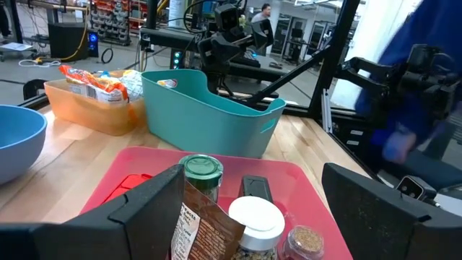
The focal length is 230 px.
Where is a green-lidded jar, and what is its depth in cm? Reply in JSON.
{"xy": [203, 166], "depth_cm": 22.6}
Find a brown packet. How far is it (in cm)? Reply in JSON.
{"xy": [207, 235], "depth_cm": 16.3}
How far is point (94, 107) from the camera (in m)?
0.43
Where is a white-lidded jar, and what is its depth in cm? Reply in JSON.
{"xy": [253, 210], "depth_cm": 18.4}
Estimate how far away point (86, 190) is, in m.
0.32
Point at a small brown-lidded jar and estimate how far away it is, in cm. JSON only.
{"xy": [304, 244], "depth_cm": 22.6}
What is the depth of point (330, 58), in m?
0.73
